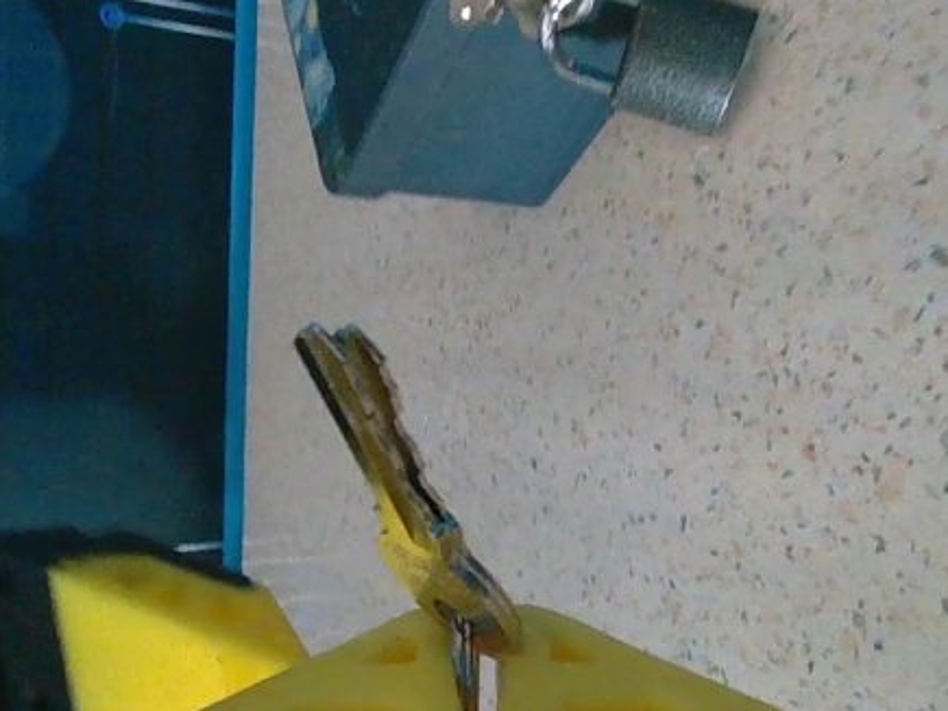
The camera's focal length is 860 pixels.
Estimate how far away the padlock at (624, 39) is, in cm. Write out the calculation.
Real span ≈ 5.0 cm
Edges: (541, 14), (739, 75)
Span in pixels = √((739 − 541)² + (75 − 14)²) = 207 px
Distance = focal length × real span ÷ span in pixels = 860 × 5.0 ÷ 207 = 20.8 cm
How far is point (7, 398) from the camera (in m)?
0.647
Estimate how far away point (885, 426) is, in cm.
17.8
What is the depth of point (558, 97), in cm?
24.4
